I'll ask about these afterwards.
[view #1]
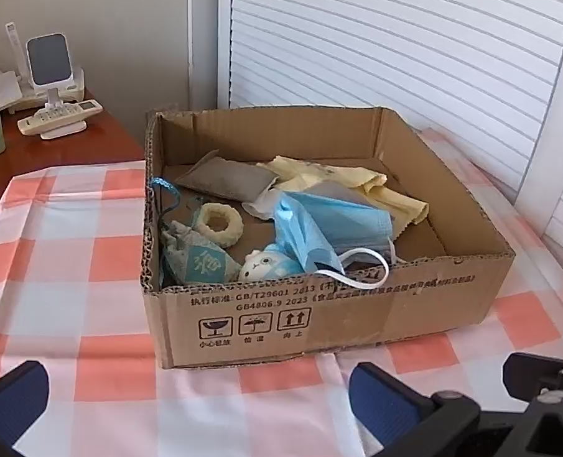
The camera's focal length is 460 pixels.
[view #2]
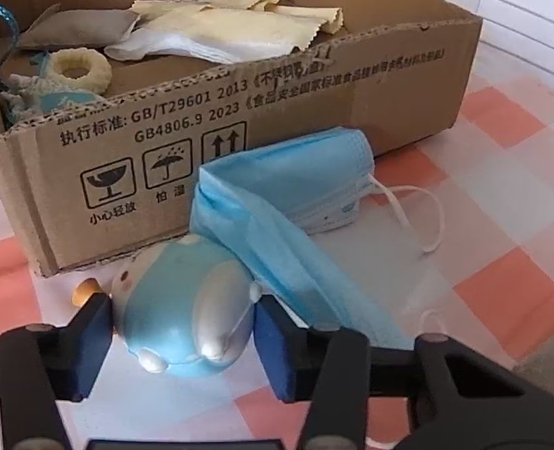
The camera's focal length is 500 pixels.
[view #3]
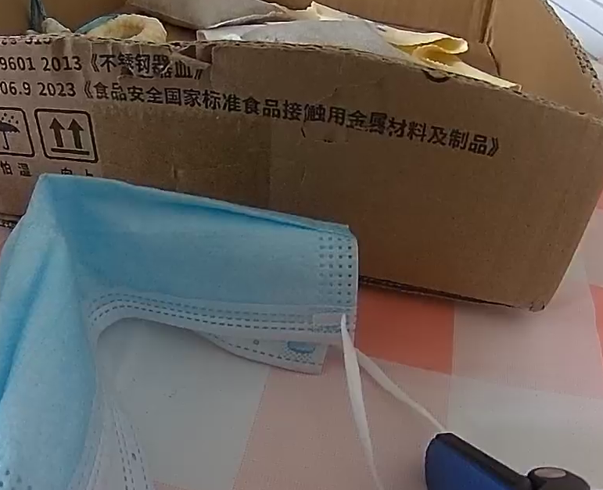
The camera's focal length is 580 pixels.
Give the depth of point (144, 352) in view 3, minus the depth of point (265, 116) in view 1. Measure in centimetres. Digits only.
-29.4
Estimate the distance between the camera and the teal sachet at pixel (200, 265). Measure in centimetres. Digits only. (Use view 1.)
32.4
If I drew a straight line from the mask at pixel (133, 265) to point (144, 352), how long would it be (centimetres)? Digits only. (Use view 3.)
3.5
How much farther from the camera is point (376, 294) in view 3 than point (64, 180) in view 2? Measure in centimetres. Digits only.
3.3
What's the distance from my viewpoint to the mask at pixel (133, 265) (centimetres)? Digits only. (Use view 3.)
14.7
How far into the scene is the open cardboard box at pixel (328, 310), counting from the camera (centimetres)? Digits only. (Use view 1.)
28.5
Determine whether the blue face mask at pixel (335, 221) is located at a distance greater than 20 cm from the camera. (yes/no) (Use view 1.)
yes
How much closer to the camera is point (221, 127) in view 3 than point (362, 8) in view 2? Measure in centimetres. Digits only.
16.1
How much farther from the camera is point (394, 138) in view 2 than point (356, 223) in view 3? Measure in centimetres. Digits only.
8.3
